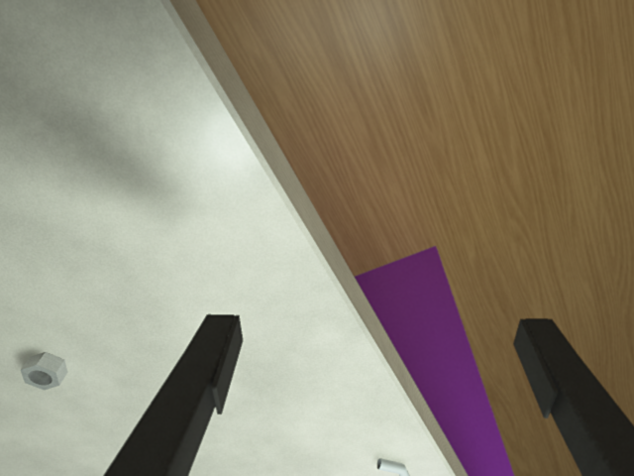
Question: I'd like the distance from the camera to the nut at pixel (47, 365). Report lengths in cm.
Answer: 22.8

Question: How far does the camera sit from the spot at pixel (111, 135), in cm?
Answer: 17.0

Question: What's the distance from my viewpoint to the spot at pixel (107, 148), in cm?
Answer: 17.2

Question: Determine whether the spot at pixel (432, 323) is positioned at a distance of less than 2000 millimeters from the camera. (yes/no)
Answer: Yes.

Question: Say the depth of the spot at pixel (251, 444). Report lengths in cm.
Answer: 27.3

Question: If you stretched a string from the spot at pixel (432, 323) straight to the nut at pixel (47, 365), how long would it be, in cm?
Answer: 90.6

